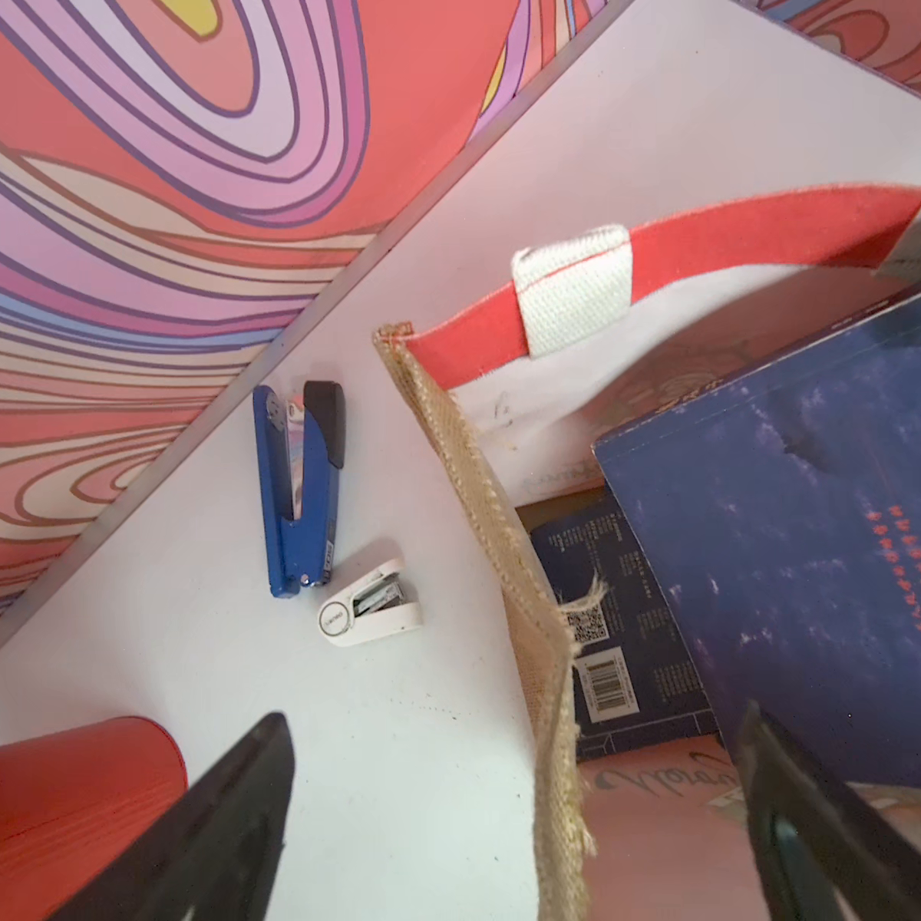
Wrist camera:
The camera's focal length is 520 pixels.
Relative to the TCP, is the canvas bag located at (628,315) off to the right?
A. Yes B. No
A
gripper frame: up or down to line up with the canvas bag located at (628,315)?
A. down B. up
B
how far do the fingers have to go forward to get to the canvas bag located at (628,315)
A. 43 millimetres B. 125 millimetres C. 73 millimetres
B
